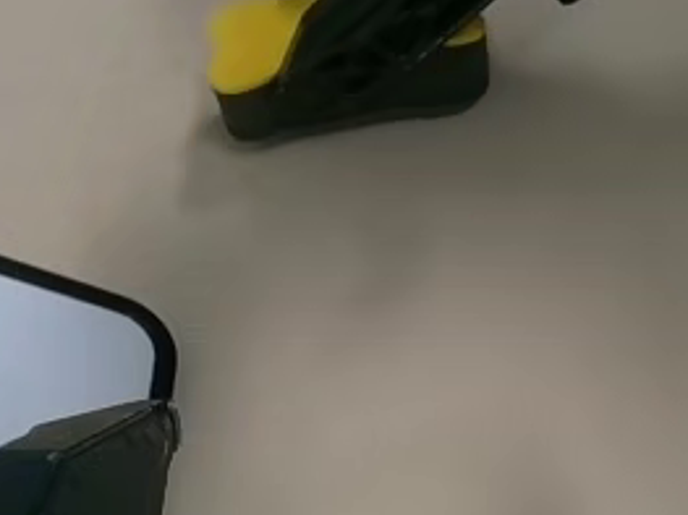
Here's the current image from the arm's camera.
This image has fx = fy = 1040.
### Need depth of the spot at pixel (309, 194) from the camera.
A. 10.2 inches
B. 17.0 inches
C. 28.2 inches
A

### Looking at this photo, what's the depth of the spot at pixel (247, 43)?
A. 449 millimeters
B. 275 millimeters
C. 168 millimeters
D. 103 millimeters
B

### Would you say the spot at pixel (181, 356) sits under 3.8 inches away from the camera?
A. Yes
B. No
B

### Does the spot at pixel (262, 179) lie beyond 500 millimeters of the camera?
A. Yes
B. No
B

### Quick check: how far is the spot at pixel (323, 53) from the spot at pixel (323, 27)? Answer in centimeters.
0.6 centimeters

